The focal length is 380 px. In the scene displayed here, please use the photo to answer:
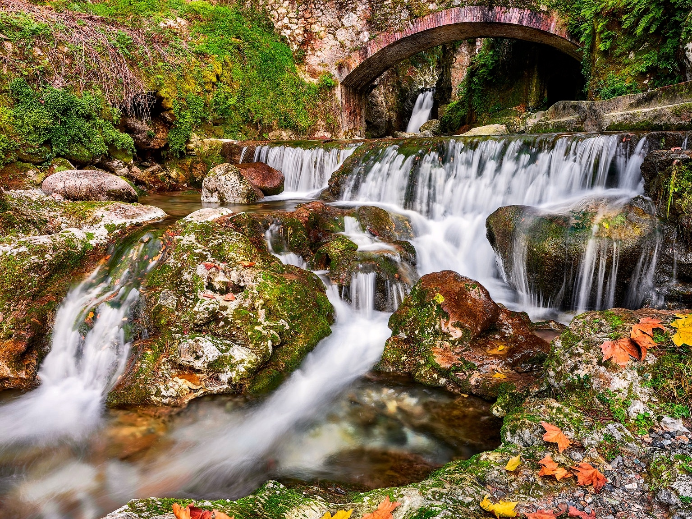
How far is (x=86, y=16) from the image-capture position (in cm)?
961

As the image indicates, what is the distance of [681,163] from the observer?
3684 mm

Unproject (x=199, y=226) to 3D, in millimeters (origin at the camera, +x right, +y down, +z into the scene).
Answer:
(-1511, -348, 4147)

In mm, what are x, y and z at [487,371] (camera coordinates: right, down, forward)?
(1102, 866, 2889)

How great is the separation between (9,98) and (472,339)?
9262 mm

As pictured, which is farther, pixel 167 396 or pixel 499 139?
pixel 499 139

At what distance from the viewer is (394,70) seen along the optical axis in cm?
2192

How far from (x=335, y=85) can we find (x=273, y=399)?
1241 centimetres

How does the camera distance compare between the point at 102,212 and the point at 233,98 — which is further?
the point at 233,98

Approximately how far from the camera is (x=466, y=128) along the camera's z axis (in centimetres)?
1470

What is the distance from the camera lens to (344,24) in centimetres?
1249

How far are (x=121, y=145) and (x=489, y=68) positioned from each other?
1254 centimetres

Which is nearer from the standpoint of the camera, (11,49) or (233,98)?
(11,49)

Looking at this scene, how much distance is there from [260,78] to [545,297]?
11.2m

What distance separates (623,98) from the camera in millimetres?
6283

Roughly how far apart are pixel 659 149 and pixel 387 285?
3.77 meters

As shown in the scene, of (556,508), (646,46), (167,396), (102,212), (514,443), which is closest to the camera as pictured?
(556,508)

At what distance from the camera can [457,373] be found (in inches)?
117

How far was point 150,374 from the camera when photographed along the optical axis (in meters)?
3.13

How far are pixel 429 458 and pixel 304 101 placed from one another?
1271 centimetres

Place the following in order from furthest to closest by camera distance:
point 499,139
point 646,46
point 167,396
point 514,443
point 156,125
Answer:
point 156,125, point 646,46, point 499,139, point 167,396, point 514,443

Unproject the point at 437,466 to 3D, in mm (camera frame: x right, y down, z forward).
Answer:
(561, 1260, 2297)

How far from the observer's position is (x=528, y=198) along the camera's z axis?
557cm
